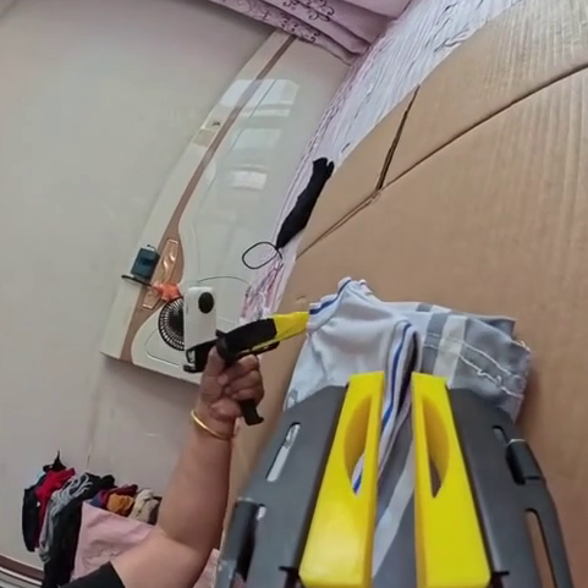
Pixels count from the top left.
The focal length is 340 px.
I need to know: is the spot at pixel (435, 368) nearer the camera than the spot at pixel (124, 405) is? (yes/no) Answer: yes
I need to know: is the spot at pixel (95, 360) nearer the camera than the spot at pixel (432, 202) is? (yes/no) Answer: no
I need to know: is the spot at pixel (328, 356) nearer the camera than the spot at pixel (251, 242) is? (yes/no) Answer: yes
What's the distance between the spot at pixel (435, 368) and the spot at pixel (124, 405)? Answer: 2.47 meters
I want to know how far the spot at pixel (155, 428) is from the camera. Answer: 2.25 meters
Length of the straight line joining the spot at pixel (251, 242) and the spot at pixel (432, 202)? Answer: 2.02 meters
